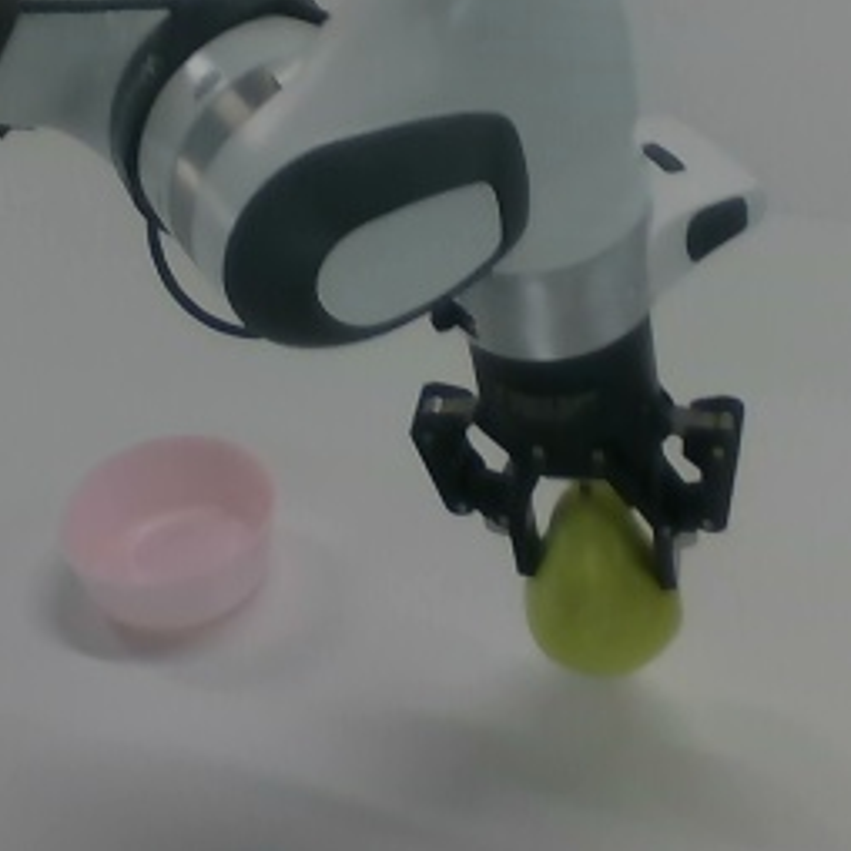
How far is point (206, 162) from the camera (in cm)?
68.6
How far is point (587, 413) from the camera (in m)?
0.803
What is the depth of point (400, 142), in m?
0.671
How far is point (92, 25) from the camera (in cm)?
73.3
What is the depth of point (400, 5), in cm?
67.3
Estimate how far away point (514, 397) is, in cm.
80.4
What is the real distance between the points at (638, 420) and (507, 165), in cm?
18.4
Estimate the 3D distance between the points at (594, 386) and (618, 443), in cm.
6.0
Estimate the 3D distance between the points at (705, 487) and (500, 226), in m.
0.211
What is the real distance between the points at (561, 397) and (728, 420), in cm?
8.4
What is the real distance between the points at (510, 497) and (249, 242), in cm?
25.7
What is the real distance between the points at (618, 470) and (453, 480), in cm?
7.8
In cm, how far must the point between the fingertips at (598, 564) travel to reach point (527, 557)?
3.3
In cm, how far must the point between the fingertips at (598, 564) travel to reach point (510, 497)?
7.1
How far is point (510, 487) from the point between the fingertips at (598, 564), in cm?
7.7
